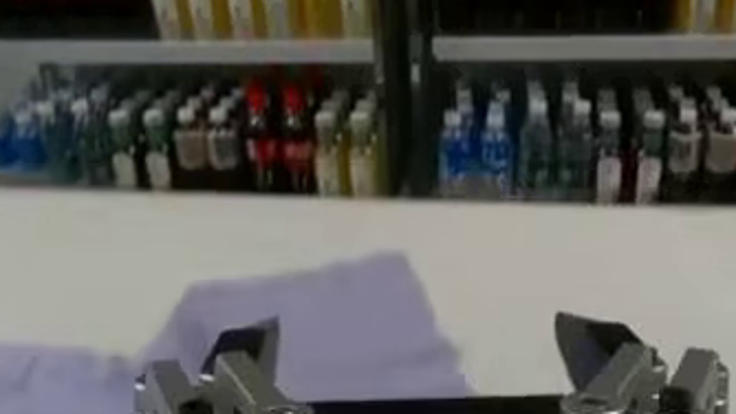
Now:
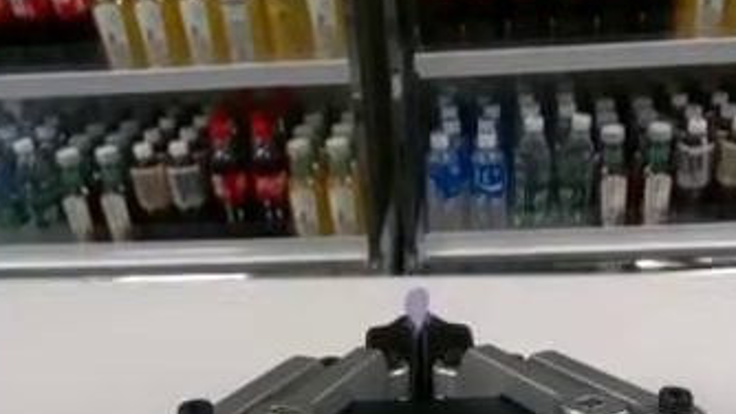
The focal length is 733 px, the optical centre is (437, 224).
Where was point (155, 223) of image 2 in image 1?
[193, 184]
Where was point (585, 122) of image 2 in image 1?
[585, 107]
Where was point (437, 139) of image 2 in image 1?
[450, 117]
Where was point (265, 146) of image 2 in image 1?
[295, 116]
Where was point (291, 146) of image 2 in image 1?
[319, 118]
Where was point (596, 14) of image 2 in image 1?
[598, 9]
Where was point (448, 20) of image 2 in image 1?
[464, 9]
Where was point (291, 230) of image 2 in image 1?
[315, 192]
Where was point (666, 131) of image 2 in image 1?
[660, 119]
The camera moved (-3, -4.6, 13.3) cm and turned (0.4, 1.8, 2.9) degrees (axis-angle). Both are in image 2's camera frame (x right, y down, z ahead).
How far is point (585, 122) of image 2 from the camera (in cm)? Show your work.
In image 1: (585, 107)
Lens distortion: small
Without the rotation = (585, 107) rotated by (-0.4, -1.8, -2.9) degrees = (555, 106)
Shift in x = 555 - 585 = -30 px
Pixels from centre = 555 - 437 = 118 px
Depth = (focal length × move right - pixels from centre × move ahead) / shift = (733 × (-3) - 118 × 13.3) / (-30) = (-2199 - 1569.4) / (-30) = -3768.4 / (-30) = 125.6 cm
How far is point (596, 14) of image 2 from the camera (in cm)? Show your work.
In image 1: (598, 9)
Lens distortion: small
Without the rotation = (598, 9) rotated by (-0.4, -1.8, -2.9) degrees = (563, 9)
Shift in x = 563 - 596 = -33 px
Pixels from centre = 563 - 437 = 126 px
Depth = (focal length × move right - pixels from centre × move ahead) / shift = (733 × (-3) - 126 × 13.3) / (-33) = (-2199 - 1675.8) / (-33) = -3874.8 / (-33) = 117.4 cm
